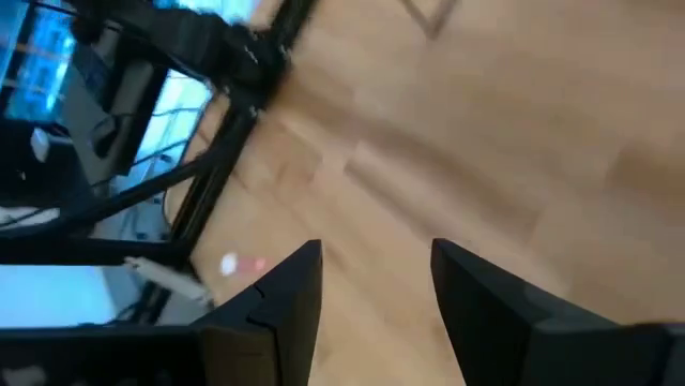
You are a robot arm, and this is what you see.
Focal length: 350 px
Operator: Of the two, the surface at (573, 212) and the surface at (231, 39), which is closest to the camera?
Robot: the surface at (573, 212)
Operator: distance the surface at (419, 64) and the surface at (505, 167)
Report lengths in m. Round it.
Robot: around 0.17 m
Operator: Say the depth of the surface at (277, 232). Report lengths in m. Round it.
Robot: around 0.51 m
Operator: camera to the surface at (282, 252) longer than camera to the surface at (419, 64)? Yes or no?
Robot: yes
